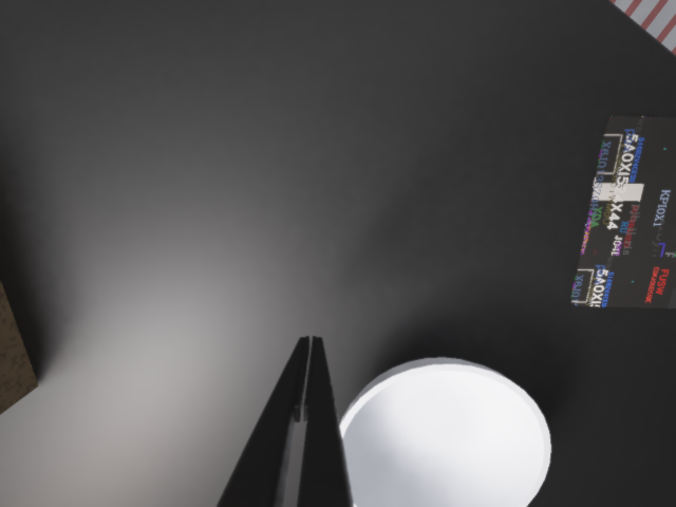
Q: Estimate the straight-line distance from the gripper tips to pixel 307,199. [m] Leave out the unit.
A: 0.063
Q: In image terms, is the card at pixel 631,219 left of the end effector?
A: Nope.
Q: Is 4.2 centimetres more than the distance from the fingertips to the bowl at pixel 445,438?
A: Nope.
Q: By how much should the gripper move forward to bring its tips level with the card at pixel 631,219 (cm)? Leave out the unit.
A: 3.3
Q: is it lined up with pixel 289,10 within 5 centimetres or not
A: Nope.
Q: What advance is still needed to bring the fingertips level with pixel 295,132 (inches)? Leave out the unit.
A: 1.4
